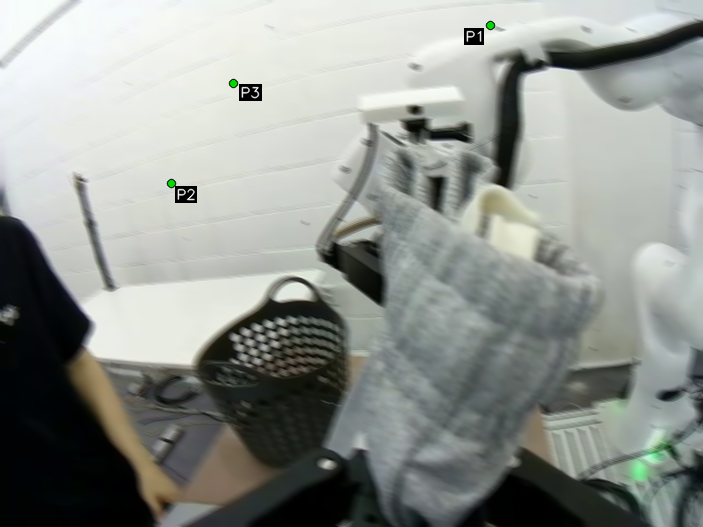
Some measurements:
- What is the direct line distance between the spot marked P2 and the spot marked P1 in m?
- 1.66 metres
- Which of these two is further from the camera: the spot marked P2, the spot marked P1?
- the spot marked P2
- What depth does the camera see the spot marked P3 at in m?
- 1.61 metres
